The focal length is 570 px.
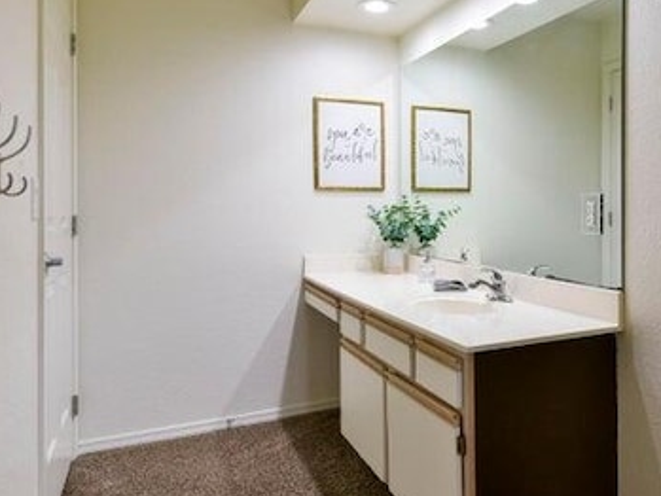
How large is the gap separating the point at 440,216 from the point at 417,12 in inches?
42.9

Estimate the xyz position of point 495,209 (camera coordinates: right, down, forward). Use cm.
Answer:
(80, -19, 267)

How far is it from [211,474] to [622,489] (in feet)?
5.69

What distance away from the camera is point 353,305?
2428 millimetres

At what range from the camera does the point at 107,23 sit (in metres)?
2.93

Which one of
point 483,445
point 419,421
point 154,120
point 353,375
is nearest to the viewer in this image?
point 483,445

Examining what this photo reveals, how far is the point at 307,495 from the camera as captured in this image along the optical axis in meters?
2.43

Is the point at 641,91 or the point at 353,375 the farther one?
the point at 353,375

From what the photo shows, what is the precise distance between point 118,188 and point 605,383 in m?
2.38

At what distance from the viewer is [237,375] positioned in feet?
10.6

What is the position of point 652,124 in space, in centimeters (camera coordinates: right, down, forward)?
(96, -37, 155)

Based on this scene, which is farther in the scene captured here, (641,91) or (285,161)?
(285,161)

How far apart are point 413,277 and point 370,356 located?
81 centimetres

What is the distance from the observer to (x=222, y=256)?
10.4 ft

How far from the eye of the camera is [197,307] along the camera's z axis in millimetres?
3148

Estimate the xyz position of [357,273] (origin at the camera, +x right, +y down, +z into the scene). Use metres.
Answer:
(0.16, 0.14, 3.21)

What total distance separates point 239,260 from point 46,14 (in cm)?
145

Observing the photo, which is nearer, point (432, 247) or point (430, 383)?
point (430, 383)

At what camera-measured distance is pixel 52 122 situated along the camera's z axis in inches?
91.4

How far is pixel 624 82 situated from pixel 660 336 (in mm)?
801

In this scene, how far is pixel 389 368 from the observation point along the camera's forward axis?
2.10m

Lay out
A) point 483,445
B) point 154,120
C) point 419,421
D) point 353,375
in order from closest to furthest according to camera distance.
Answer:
point 483,445, point 419,421, point 353,375, point 154,120

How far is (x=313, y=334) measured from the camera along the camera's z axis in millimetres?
3312
